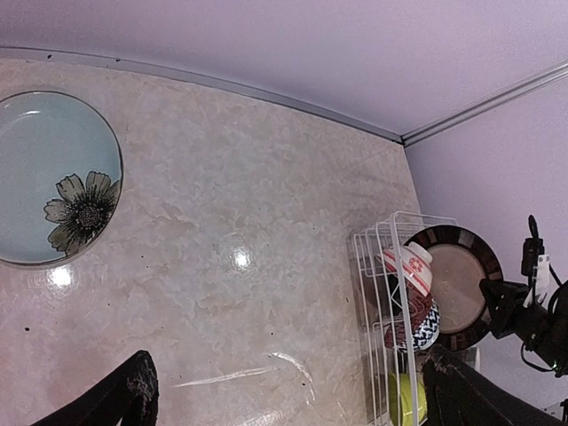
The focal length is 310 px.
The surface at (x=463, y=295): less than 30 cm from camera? No
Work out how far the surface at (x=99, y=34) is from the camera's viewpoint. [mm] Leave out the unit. 323
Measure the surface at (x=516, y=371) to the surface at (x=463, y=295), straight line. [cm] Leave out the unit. 43.3
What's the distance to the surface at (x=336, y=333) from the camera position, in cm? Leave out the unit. 48.2
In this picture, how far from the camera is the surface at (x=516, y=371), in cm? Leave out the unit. 59.8
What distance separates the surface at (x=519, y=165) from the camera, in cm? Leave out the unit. 63.9
